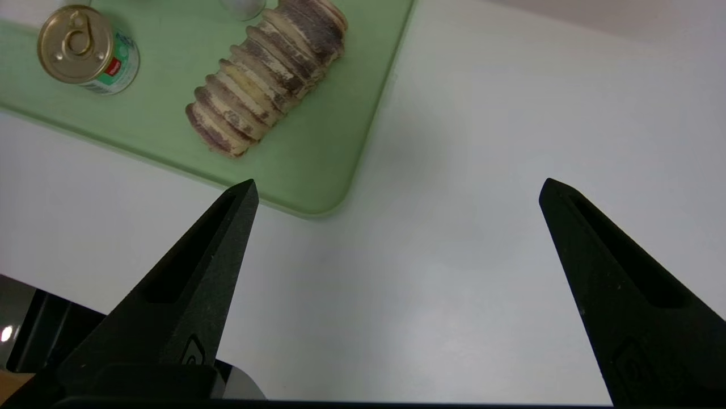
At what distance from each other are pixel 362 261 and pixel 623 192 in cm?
22.2

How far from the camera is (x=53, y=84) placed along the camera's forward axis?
1.112ft

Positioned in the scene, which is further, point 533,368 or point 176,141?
point 176,141

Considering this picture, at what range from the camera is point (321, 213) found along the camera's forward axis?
0.314 meters

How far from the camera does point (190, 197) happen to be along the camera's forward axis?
32.6 cm

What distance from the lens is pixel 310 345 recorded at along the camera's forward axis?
312 millimetres

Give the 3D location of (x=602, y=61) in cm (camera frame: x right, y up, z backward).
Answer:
(19.8, 12.1, -30.6)

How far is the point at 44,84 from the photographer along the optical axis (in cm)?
34.0

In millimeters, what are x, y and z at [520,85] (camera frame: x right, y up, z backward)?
(131, 102, -310)

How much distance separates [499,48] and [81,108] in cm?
38.0

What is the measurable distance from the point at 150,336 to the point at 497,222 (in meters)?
0.282

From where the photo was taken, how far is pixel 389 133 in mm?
316

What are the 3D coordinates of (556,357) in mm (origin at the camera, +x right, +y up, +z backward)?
(154, -122, -296)

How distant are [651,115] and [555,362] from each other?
0.217 meters

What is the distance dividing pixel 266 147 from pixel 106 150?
151 millimetres

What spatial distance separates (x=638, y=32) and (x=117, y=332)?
1.311ft

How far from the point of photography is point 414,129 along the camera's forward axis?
31.4cm

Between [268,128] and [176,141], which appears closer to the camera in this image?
[268,128]

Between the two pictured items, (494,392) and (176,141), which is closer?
(494,392)

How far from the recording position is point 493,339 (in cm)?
30.1

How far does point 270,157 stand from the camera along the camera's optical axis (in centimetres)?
32.0
